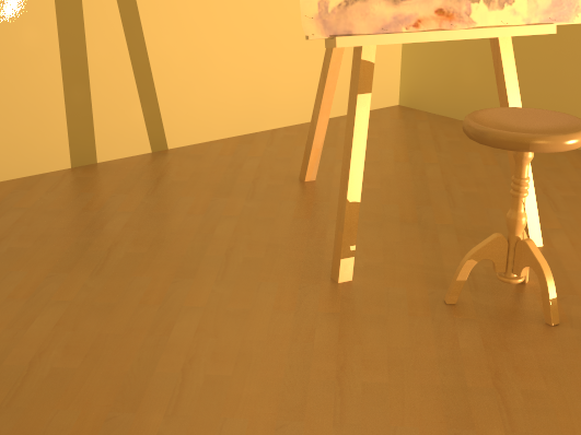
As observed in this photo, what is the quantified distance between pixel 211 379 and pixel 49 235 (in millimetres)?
1178

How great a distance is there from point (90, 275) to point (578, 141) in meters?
1.50

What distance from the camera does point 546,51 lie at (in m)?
4.54

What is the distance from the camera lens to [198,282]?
2.96 meters

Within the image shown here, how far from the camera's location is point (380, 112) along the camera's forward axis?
515 centimetres

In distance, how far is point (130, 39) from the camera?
4.12 metres

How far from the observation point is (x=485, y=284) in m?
2.98

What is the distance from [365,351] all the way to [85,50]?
206 cm

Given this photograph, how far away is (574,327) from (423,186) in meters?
1.32

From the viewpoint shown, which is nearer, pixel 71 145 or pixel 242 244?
pixel 242 244

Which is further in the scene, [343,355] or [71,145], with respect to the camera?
[71,145]

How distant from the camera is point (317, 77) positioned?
4.88 meters

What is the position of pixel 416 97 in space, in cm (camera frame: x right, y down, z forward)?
(68, -64, 522)

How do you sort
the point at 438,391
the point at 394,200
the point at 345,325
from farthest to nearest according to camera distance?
the point at 394,200, the point at 345,325, the point at 438,391

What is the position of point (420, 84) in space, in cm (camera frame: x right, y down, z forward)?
(69, -71, 518)

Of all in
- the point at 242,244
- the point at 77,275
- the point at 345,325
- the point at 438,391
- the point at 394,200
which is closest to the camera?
the point at 438,391

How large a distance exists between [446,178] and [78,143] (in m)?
1.55

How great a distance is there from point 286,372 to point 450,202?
59.5 inches

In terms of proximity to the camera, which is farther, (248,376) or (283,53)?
(283,53)

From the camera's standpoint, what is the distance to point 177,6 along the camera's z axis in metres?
4.23

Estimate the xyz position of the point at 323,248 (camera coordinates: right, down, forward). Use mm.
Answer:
(110, 105, 3250)

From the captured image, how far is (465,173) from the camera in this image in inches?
162

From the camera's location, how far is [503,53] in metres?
3.13
